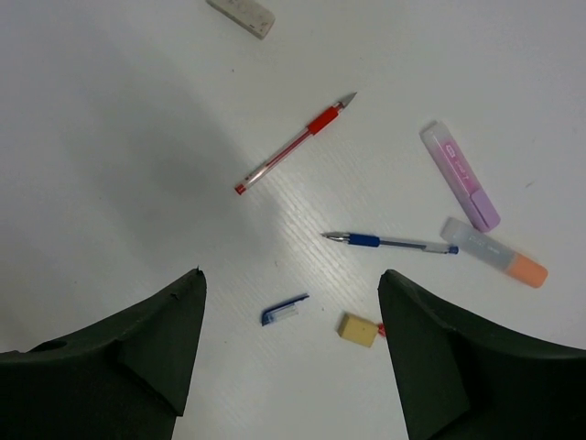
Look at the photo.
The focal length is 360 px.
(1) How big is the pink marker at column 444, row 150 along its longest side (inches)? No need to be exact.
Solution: 5 in
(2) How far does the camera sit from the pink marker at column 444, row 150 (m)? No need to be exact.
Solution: 0.34 m
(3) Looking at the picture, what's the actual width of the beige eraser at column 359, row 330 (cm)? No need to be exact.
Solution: 2 cm
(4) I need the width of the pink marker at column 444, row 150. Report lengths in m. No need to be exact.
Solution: 0.02 m
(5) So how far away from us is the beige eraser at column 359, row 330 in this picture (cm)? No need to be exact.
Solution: 34 cm
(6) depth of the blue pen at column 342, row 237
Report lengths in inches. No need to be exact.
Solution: 13 in
